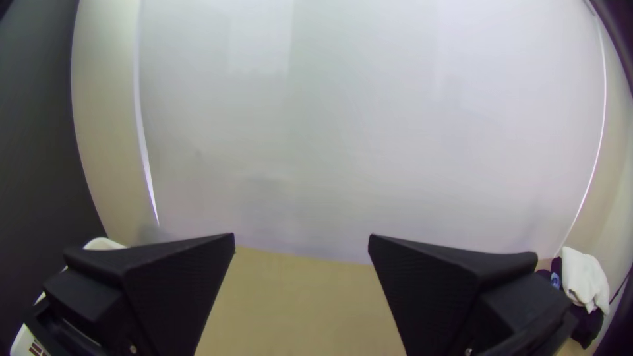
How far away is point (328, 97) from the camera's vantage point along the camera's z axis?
468mm

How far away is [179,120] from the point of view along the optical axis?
1.795ft

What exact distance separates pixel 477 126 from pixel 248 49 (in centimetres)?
57.7

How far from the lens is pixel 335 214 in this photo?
58.3 centimetres

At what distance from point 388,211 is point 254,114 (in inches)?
16.12

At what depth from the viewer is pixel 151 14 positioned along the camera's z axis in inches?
16.51

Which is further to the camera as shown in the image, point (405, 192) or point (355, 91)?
point (405, 192)

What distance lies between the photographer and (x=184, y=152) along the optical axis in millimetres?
585

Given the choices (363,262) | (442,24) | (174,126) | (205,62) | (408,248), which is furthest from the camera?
(363,262)

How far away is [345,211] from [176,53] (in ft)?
2.040

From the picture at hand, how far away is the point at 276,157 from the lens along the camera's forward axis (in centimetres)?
54.4

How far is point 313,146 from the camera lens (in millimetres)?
519

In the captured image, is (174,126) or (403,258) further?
(174,126)

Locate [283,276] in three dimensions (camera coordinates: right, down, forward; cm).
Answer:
(-3.5, 19.8, 45.0)

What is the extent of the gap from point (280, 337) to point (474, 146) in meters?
0.601

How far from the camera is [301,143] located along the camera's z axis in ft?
1.708

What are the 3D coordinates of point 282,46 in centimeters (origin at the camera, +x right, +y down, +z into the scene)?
(-4.0, -29.8, 43.5)

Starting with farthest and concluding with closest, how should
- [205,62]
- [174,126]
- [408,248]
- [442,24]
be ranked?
1. [174,126]
2. [205,62]
3. [442,24]
4. [408,248]

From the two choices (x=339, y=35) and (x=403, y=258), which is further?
(x=339, y=35)

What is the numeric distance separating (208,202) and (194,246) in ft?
2.022

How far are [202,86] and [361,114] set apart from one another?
0.392 metres

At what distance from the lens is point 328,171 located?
0.538 metres

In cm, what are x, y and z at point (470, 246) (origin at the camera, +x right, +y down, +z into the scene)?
(54.4, 20.7, 55.9)
